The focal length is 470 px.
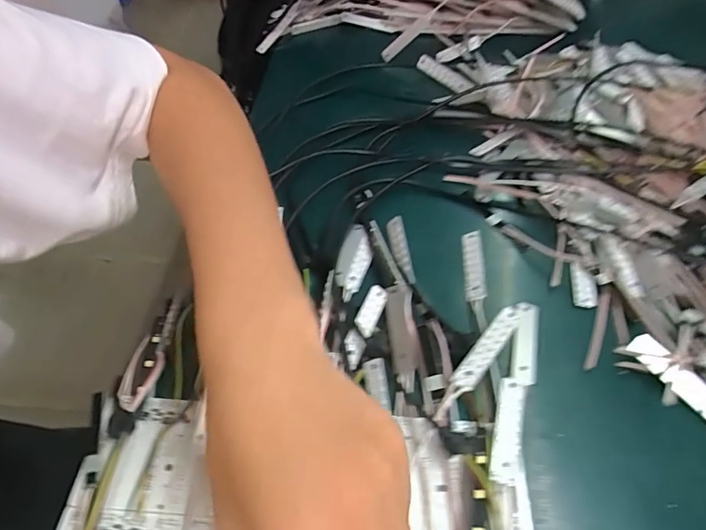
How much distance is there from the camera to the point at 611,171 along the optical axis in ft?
1.204

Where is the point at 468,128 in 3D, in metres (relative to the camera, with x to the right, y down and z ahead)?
(0.102, -0.120, 0.417)

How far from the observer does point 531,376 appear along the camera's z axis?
280 millimetres

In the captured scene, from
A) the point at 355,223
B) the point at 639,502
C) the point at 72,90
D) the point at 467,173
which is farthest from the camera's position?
the point at 467,173

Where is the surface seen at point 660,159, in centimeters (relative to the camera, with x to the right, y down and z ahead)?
(24.2, -8.3, 37.2)

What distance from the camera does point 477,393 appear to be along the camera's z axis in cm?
27.0

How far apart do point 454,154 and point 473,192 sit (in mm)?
38

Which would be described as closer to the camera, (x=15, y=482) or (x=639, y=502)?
(x=639, y=502)

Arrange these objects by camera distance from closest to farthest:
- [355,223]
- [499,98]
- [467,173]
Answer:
[355,223]
[467,173]
[499,98]

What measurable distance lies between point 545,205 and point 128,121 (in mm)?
292

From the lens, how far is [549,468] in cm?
25.3

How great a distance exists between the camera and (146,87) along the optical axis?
25.9 cm

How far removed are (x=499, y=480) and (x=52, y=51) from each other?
0.988 feet

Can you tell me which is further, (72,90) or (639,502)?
(639,502)

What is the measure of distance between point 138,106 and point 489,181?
26.1cm

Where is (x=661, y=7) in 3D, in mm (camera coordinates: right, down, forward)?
(933, -778, 1427)

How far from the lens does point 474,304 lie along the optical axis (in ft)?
1.028

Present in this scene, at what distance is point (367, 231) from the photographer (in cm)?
34.4

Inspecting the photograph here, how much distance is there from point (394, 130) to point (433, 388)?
23.9 cm

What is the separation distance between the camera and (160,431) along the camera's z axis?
256mm

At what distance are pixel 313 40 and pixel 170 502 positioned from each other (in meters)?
0.484

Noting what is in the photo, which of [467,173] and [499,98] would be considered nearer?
[467,173]

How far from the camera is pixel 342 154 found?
39.4 centimetres
